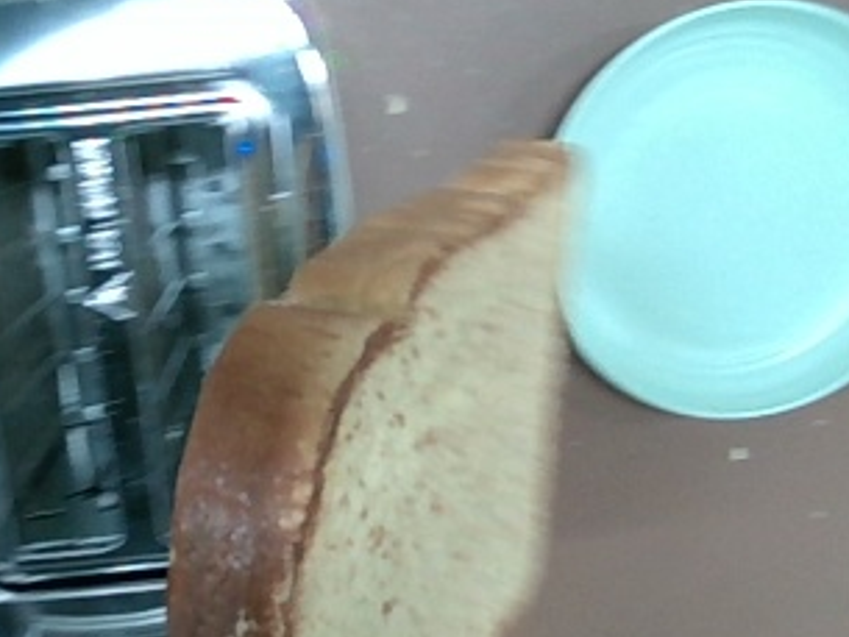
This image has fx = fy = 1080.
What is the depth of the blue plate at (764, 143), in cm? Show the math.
Real size ~ 19.7 cm
Edges: (757, 1), (764, 412)
Apparent size = sqrt((764 - 757)**2 + (412 - 1)**2) = 411 px
Depth = focal length * real size / apparent size = 1080 * 19.7 / 411 = 51.8 cm
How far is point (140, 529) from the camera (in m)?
0.36
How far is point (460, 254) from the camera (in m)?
0.16
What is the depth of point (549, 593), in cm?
57.4
